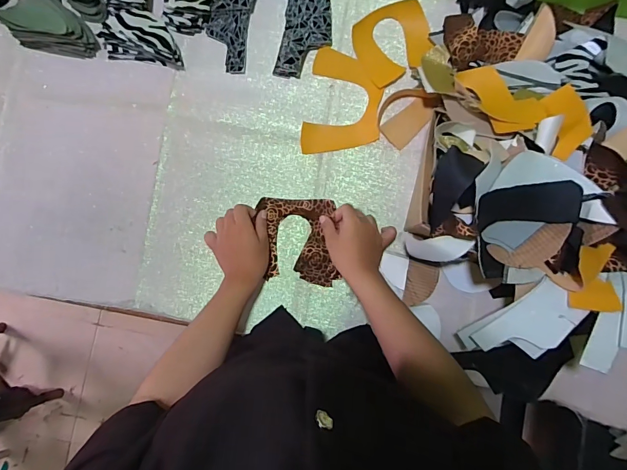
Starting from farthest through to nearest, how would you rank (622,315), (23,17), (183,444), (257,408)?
(23,17)
(622,315)
(257,408)
(183,444)

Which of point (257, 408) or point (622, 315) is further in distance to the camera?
point (622, 315)

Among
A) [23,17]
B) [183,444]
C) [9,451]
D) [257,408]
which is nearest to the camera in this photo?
[183,444]

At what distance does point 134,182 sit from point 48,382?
112.3cm

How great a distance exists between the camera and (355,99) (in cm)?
63.1

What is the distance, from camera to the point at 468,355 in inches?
23.41

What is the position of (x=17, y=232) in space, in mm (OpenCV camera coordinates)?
(-489, -4, 615)

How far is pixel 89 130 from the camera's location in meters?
0.63

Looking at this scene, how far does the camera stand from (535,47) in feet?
1.91

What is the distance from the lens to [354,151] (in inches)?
24.49

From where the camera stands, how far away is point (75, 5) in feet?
2.09

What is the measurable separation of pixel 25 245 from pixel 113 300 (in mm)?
183

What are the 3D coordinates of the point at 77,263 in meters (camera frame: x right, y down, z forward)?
(-0.378, 0.046, 0.601)

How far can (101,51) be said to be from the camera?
2.073 feet

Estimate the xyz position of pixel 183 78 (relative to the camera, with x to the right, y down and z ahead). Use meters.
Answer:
(-0.216, -0.259, 0.634)

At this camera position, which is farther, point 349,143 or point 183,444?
point 349,143

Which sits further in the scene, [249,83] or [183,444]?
[249,83]

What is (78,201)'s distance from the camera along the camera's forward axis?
0.61 meters

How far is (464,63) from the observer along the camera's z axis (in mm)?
616

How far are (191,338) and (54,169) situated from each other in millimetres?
396

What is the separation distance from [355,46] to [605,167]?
1.300 feet

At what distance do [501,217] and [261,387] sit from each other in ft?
1.17

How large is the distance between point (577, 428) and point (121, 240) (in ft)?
2.77
